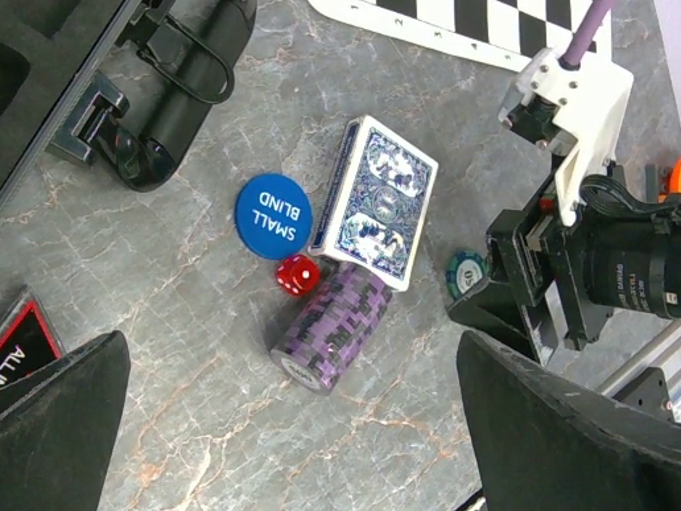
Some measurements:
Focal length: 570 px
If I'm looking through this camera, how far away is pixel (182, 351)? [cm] 28.8
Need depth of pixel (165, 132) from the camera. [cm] 26.7
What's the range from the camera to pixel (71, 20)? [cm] 21.7
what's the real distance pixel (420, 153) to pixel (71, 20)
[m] 0.221
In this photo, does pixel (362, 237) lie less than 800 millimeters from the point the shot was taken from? Yes
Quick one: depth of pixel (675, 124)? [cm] 62.3
